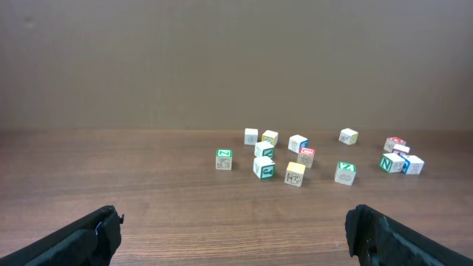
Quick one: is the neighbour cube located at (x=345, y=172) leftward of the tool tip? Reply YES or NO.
NO

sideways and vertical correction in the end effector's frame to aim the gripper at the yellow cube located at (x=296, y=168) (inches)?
You'd move 4.3 in to the right and 6.9 in down.

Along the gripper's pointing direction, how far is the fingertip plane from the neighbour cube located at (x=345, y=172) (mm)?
Close to 292 mm.

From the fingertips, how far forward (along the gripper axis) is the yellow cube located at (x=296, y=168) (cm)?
29.0 cm forward.

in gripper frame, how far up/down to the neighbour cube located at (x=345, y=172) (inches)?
It's 7.3 in down in the gripper's frame.

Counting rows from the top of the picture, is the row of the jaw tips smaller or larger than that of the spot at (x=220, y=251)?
The row number is smaller for the jaw tips.

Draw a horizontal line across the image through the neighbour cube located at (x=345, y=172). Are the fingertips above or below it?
The fingertips appear below the neighbour cube located at (x=345, y=172) in the image.

